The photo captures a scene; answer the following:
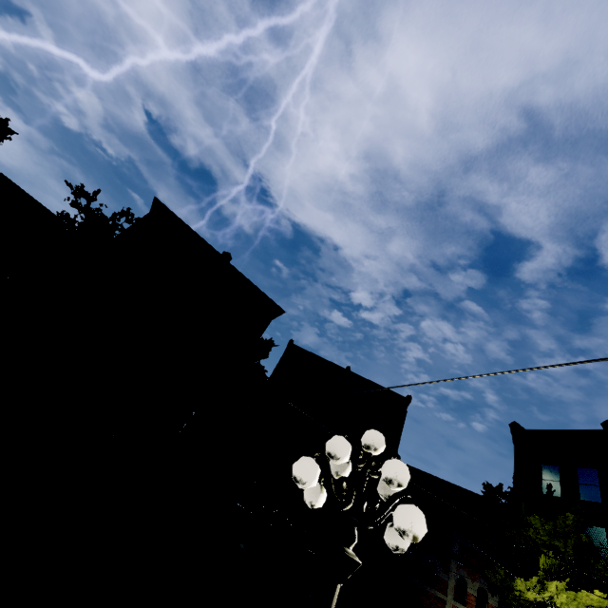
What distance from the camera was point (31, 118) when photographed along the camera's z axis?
241 ft

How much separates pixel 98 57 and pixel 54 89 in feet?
45.7

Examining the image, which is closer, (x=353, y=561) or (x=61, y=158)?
(x=353, y=561)

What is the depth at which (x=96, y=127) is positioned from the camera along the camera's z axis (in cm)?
7994

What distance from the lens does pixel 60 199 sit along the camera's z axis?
77.1 metres

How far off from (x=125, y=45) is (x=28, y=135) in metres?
34.4

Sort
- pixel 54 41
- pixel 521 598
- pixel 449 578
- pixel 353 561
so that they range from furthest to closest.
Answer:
pixel 54 41
pixel 449 578
pixel 521 598
pixel 353 561

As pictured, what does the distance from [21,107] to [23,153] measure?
1061cm

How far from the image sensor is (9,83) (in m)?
70.8

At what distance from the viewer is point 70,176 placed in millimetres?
78062

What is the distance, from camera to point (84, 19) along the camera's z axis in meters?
75.1

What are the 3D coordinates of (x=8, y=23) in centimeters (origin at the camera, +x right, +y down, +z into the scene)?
(-6698, -6354, 6881)

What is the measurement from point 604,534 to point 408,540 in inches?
867

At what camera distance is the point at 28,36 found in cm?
7106

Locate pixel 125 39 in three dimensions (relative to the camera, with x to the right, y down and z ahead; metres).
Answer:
(-46.62, -69.24, 79.56)

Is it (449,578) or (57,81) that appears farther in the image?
(57,81)

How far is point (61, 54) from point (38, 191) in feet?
112

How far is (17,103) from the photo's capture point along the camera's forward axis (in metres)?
71.9

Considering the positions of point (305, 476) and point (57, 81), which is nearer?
point (305, 476)

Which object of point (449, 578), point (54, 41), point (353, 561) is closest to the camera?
point (353, 561)

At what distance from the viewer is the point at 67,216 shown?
12727mm

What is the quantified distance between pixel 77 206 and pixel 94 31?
101 meters

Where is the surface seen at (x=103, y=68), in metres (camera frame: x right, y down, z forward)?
(-52.09, -60.96, 78.81)
